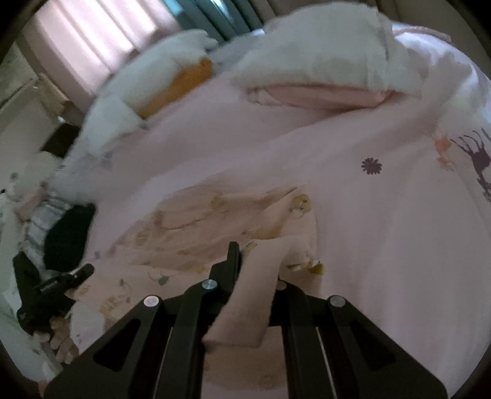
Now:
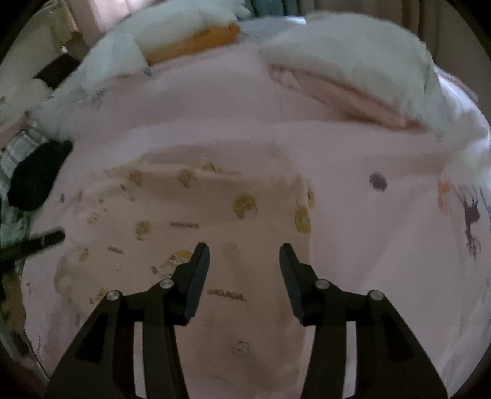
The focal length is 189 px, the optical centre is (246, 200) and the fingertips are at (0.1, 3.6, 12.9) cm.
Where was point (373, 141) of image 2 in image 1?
[357, 127]
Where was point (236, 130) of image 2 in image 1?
[233, 159]
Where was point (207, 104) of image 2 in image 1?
[204, 142]
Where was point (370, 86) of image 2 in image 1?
[334, 75]
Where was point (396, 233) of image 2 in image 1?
[402, 208]
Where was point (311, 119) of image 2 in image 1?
[297, 127]
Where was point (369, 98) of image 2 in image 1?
[338, 87]
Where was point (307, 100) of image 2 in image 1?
[288, 110]
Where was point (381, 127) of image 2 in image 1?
[361, 110]
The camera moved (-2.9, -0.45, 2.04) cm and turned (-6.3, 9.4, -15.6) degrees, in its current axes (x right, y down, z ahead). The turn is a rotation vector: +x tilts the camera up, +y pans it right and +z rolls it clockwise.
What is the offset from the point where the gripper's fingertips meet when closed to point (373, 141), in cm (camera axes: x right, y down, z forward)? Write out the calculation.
Same point in image 1: (357, 127)
Lens distortion: too large to triangulate
Estimated depth: about 18.7 cm
Right of the camera: about 15.7 cm
Down from the camera: about -7.3 cm
From the fingertips = (right, down, depth) - fingertips = (15.7, -7.3, 18.7) - (0.1, 3.6, 12.9) = (15.6, -10.9, 5.8) cm
Between the fingers? no
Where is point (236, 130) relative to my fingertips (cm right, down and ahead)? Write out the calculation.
Same point in image 1: (233, 159)
Lens distortion: small
Without the rotation = (233, 159) rotated by (6.3, -9.4, 15.6) degrees = (216, 129)
Parallax in x = 216 - 236 = -20 px
Pixels from centre = 216 - 246 = -30 px
Depth = (focal length * move right - pixels from centre * move ahead) / parallax = (189 * (-2.9) - (-30) * 2.04) / (-20) = (-548.1 - (-61.2)) / (-20) = -486.9 / (-20) = 24.3 cm
Right of the camera: about -1.3 cm
Down from the camera: about -9.5 cm
From the fingertips = (right, down, depth) - fingertips = (-1.3, -9.5, 24.3) - (0.1, 3.6, 12.9) = (-1.4, -13.1, 11.4) cm
Between the fingers? no
